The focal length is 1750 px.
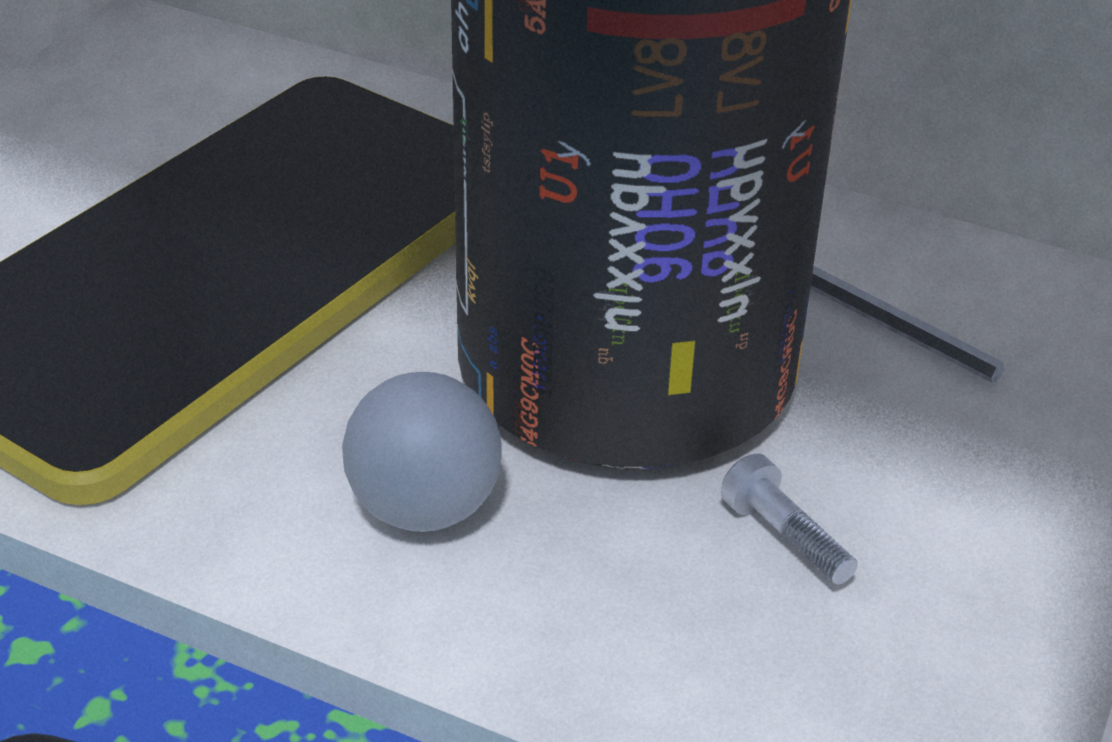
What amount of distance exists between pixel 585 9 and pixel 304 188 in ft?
0.458

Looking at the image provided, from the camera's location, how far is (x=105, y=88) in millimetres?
443

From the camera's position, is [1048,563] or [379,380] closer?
[1048,563]

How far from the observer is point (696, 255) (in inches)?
11.80

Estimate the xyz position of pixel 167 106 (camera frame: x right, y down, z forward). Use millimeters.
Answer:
(-97, -66, 437)

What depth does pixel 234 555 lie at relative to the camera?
0.319 meters

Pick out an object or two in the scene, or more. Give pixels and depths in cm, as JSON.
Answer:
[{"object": "bolt", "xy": [766, 498], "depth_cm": 32.1}]

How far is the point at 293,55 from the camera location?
45.8 cm

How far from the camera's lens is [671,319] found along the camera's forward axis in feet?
1.010

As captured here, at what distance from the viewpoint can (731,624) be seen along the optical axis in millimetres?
308

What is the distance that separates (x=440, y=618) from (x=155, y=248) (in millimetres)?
118

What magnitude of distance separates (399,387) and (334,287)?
0.205 feet

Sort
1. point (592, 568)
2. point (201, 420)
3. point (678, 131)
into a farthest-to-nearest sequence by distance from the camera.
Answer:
point (201, 420), point (592, 568), point (678, 131)

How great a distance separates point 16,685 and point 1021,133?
23.8 cm

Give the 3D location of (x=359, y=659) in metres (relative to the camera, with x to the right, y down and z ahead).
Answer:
(-0.034, 0.049, 0.300)

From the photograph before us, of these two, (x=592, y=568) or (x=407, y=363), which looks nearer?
(x=592, y=568)

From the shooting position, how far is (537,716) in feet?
0.957

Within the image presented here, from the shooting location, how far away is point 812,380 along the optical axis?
0.360 metres
